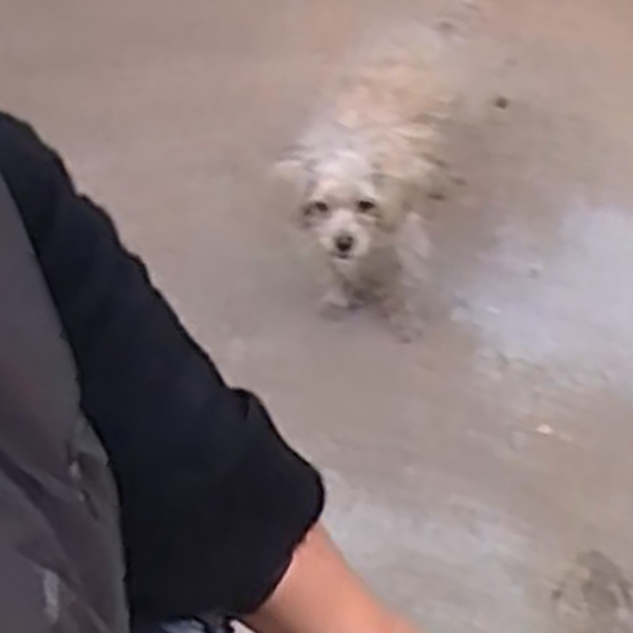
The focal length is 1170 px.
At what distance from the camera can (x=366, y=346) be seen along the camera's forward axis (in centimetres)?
156.8

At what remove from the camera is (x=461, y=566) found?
141.7cm

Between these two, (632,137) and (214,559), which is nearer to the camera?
(214,559)

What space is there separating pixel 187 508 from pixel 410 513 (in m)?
0.969

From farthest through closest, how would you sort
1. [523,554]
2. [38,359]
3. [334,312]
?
[334,312]
[523,554]
[38,359]

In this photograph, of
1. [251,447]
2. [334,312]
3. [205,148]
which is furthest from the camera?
[205,148]

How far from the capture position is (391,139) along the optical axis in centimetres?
138.8

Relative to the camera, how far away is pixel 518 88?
5.769 ft

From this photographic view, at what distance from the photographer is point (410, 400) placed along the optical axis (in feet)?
5.025

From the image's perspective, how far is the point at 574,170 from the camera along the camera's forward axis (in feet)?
5.611

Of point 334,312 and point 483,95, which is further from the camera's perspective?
point 483,95

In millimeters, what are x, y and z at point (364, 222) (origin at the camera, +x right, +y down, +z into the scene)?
(52, -100, 1242)

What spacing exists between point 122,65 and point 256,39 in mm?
215

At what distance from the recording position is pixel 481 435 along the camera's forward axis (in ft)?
4.943

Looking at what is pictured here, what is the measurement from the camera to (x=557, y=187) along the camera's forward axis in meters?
1.703

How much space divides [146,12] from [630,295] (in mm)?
902

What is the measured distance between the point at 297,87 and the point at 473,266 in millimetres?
390

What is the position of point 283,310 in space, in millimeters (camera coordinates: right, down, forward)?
(-44, -8, 1585)

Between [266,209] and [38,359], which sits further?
[266,209]

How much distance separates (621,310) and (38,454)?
137.8cm

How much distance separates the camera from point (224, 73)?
72.12 inches

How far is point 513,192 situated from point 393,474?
488mm

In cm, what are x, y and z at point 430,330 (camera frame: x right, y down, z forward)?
(15.5, 1.9, 157.2)
